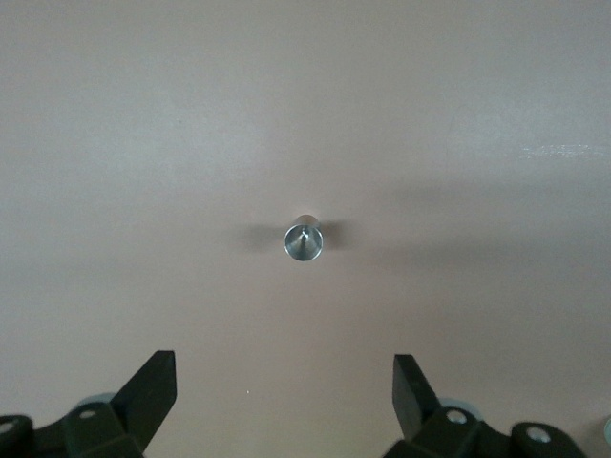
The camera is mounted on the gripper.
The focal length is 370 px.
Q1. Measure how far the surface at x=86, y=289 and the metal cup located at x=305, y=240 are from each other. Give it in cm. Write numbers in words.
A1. Thirty-nine centimetres

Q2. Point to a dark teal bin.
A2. Not found

